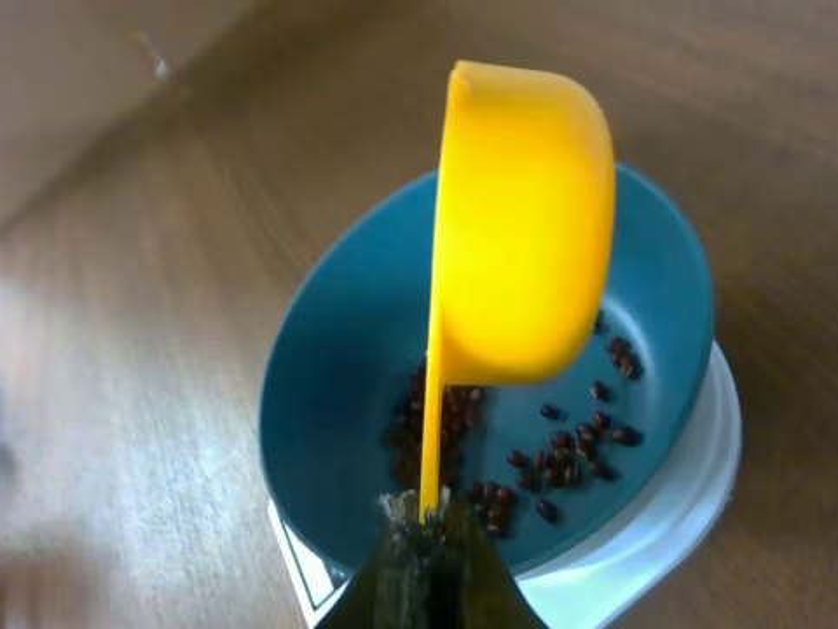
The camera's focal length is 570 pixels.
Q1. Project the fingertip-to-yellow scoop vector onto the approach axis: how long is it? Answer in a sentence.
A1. I'd say 27 mm.

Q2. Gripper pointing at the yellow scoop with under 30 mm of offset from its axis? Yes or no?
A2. No

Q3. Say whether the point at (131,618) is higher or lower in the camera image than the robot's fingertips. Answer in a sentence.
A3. In the camera image, the point at (131,618) appears lower than the robot's fingertips.

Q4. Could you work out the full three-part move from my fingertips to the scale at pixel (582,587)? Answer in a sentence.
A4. Shift 52 mm right, 107 mm down and 76 mm forward.

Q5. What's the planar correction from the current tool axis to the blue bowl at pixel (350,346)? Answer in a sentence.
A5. In the tool frame, pointing the fingers straight at the blue bowl at pixel (350,346) calls for a shift of 43 mm left and 52 mm down.

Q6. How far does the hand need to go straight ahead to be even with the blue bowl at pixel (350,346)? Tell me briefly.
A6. 160 mm in the pointing direction.

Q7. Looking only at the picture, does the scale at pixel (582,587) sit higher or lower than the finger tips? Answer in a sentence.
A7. In the picture, the scale at pixel (582,587) appears lower than the finger tips.

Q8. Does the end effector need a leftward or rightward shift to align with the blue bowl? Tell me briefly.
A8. Left!

